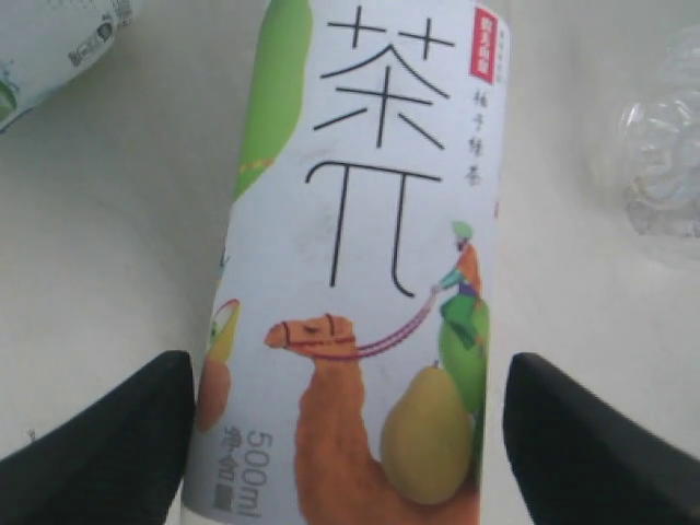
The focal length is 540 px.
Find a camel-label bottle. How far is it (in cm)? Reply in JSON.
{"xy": [362, 218], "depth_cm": 10.5}
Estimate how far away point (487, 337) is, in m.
0.111
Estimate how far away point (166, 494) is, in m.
0.103
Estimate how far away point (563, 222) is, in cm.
17.9
